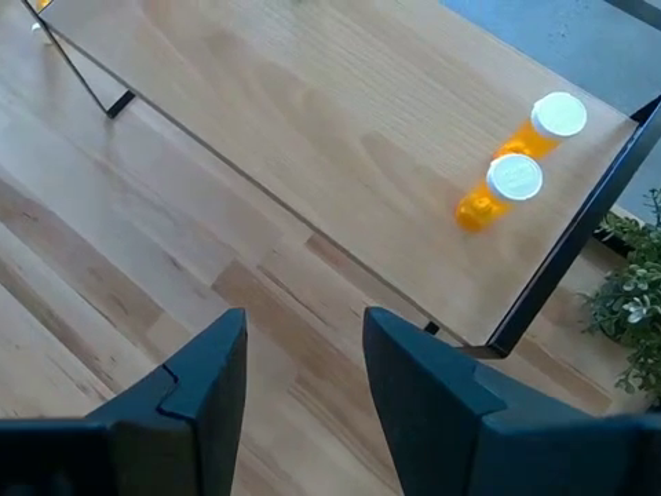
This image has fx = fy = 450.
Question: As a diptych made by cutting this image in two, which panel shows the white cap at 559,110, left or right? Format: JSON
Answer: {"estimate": "right"}

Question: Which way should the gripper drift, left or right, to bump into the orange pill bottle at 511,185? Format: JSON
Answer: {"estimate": "right"}

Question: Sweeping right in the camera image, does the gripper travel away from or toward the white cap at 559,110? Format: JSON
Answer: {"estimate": "toward"}

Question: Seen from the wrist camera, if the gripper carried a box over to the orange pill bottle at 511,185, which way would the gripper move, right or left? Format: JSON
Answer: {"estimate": "right"}

